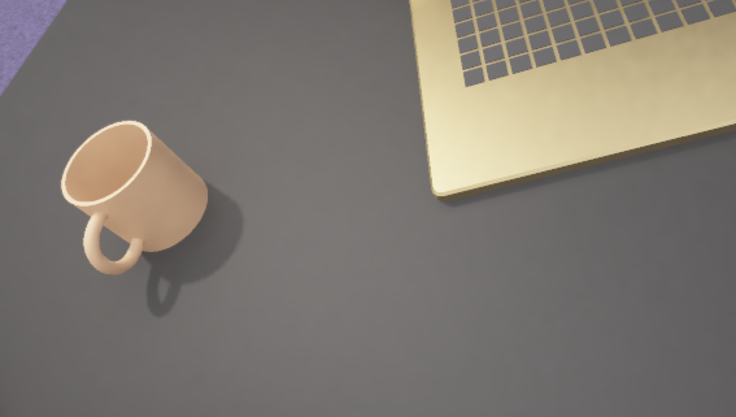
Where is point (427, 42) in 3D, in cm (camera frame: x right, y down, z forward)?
(5.1, -14.2, 53.7)

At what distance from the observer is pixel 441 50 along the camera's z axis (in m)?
0.526

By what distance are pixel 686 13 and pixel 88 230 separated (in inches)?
18.45

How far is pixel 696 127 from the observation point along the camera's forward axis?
0.402 meters

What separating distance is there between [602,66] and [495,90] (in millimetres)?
82

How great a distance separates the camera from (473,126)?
47.2 cm

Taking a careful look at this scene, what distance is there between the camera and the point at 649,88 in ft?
1.412

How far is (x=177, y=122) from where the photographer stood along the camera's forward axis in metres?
0.623

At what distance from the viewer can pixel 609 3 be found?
48.3cm

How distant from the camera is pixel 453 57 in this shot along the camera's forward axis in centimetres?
51.6

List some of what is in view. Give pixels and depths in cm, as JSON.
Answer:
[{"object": "mug", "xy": [140, 204], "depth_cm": 49.8}, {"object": "laptop", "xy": [628, 12], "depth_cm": 47.1}]

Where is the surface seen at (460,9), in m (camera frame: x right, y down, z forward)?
(0.080, -0.173, 0.541)

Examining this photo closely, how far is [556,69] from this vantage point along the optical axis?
1.543 ft
